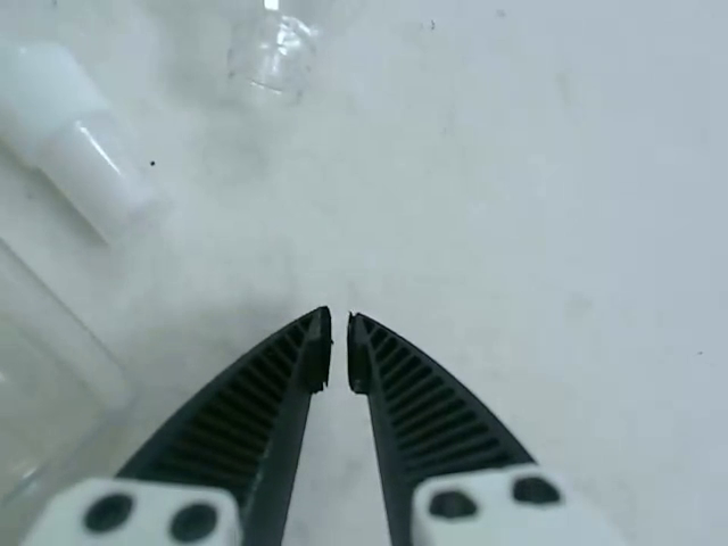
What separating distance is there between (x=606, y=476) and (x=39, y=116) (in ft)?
0.681

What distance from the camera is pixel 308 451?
0.150 metres

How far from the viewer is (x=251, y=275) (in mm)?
146

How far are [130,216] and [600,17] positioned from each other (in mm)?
181

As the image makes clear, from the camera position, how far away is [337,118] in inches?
6.29

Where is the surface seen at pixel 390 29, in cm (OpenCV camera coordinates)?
(1.0, -7.6, 16.5)

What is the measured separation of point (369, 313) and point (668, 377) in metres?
0.121

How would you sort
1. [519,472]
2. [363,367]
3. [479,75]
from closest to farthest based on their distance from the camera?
[519,472], [363,367], [479,75]

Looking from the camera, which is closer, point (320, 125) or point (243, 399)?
point (243, 399)

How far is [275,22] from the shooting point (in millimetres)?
155

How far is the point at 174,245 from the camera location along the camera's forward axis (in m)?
0.140

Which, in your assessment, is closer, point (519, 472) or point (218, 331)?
point (519, 472)

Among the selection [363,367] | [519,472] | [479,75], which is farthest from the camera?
[479,75]

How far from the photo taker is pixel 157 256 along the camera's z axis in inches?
5.47

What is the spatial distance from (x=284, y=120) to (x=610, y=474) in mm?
164

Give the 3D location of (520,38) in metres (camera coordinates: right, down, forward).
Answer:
(0.057, -0.080, 0.182)

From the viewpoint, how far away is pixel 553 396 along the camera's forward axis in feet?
0.571

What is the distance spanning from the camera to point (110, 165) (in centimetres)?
13.4

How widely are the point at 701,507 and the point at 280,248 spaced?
0.615 feet

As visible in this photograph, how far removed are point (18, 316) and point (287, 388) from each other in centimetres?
7.5

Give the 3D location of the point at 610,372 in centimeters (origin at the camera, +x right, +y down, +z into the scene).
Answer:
(9.0, 3.8, 18.4)

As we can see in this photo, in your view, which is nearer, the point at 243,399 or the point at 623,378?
the point at 243,399

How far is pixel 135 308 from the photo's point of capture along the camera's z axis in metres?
0.138
